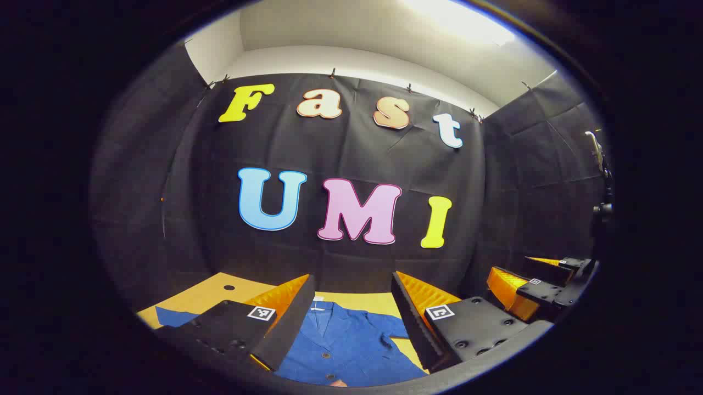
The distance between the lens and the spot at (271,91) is seventy-six centimetres.
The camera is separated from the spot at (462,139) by eighty-seven centimetres.
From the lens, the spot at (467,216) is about eighty-two centimetres away.
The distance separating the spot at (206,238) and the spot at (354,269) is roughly eighty-three centimetres.
